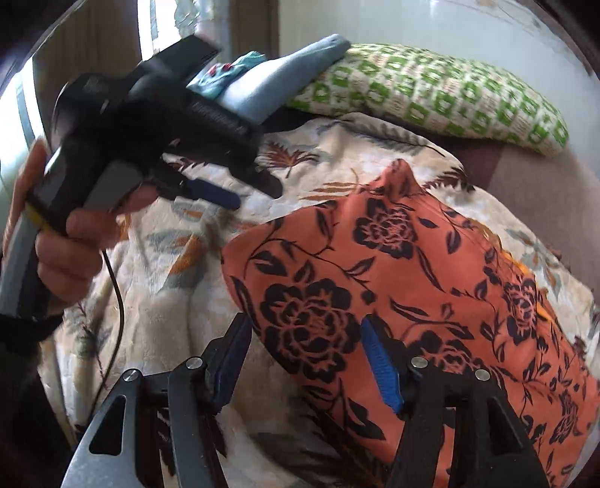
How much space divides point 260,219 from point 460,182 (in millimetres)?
318

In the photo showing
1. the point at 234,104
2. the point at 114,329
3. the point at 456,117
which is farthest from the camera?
the point at 234,104

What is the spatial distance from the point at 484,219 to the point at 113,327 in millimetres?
566

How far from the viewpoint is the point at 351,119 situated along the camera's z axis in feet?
1.266

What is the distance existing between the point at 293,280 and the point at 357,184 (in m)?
0.206

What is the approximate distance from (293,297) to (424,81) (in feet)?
1.364

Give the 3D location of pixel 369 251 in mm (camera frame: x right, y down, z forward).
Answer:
(56, -5, 194)

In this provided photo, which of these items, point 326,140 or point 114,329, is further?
point 326,140

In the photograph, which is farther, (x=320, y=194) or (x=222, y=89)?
(x=222, y=89)

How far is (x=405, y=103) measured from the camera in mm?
306

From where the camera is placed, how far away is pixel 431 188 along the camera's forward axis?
12.27 inches

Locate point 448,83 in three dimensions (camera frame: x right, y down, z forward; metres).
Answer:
(0.250, -0.299, 0.253)

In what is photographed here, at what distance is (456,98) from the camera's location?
0.253 metres

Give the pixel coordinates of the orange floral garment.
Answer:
[393, 284]

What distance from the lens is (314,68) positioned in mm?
311

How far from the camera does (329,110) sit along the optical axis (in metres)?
0.377

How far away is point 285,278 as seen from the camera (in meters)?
0.164

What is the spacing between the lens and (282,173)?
0.319 metres
